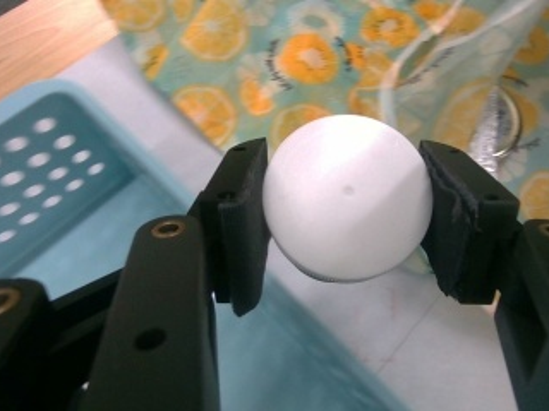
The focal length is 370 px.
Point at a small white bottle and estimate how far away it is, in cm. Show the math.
Position in the image: (347, 206)
Endpoints: (263, 198), (431, 198)
Span in pixels = 431 - 263 = 168 px
True span ≈ 3.7 cm
Distance = focal length * true span / span in pixels = 370 * 3.7 / 168 = 8.1 cm
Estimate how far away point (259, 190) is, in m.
0.084
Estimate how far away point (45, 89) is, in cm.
16.9
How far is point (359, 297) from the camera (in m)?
0.230
